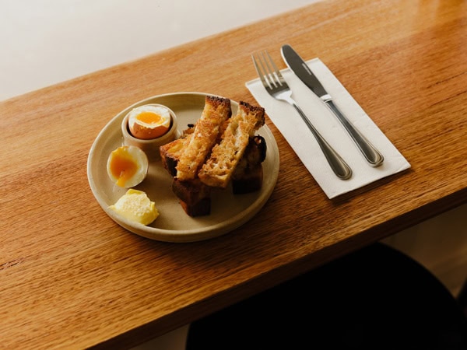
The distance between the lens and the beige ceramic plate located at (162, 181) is 0.819 metres.
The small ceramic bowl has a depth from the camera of 0.810 metres.
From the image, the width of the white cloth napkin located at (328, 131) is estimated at 0.091 metres.
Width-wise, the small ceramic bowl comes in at 0.059 metres.
